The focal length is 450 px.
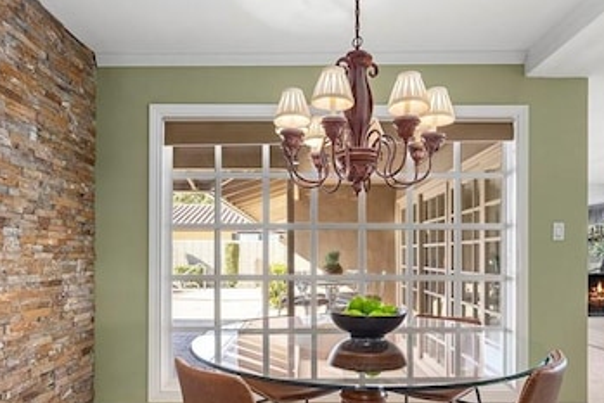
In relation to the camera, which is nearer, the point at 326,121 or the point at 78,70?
the point at 326,121

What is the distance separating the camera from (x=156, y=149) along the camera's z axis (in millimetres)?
3045

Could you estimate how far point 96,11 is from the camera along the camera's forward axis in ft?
8.63

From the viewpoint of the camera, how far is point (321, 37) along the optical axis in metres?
2.83

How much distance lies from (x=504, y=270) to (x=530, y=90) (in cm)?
119

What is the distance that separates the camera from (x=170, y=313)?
298 centimetres

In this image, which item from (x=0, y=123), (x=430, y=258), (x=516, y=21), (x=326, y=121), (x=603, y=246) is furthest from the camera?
(x=603, y=246)

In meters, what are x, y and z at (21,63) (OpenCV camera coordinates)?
(-1.33, -0.64, 2.34)

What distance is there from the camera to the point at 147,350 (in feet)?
9.43

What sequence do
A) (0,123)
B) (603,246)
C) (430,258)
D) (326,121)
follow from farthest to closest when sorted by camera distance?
(603,246) > (430,258) > (0,123) > (326,121)

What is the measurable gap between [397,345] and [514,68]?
2099 millimetres

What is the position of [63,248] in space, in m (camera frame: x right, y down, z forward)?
(-1.32, 0.28, 2.58)

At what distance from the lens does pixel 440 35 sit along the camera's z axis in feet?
9.12

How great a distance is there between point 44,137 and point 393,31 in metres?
1.99

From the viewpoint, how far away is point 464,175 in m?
3.12

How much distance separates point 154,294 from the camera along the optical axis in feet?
9.57

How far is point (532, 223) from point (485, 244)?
342mm

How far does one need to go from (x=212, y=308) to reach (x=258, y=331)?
0.98 meters

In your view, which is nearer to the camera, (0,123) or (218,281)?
(0,123)

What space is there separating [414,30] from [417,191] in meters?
1.04

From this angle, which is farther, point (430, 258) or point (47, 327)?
point (430, 258)

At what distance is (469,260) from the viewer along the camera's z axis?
10.2 feet

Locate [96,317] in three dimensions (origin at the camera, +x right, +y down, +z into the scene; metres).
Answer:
(-1.31, 0.76, 2.89)
